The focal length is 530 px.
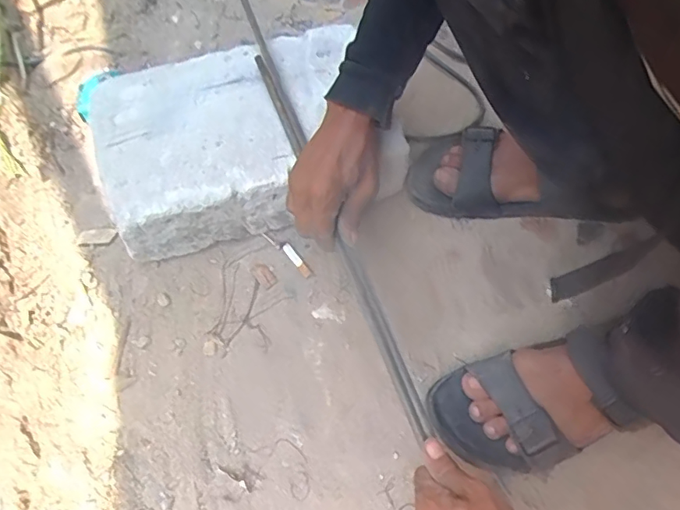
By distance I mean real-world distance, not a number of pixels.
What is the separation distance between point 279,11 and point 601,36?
548 mm

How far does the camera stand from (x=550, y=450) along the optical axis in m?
0.48

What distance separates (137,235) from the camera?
55.0 cm

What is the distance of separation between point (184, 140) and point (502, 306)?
0.39 metres

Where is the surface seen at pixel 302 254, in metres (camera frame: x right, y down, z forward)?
(-0.044, 0.000, 0.611)

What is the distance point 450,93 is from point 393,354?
39.5cm

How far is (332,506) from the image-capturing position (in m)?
0.51

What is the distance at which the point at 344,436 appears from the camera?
0.54 metres

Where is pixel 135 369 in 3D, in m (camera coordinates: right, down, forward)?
(-0.219, 0.122, 0.566)

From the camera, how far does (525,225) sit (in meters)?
0.62

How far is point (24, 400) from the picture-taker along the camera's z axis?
20.81 inches

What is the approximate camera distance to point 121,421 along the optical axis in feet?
1.78

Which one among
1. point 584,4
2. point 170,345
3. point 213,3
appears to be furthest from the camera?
point 213,3

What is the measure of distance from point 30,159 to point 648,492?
78.6 cm

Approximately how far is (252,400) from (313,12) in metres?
0.56

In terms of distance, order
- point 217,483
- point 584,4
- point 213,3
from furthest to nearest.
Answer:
point 213,3, point 217,483, point 584,4

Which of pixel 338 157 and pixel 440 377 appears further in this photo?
pixel 440 377

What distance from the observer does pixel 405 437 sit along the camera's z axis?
1.748 ft

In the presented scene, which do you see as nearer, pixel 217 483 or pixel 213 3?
pixel 217 483

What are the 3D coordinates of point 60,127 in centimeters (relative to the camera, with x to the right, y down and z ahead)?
(-37.0, -16.9, 70.2)

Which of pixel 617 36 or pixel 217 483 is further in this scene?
pixel 217 483

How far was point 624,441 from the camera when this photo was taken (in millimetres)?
515

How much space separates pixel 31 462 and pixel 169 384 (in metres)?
0.14
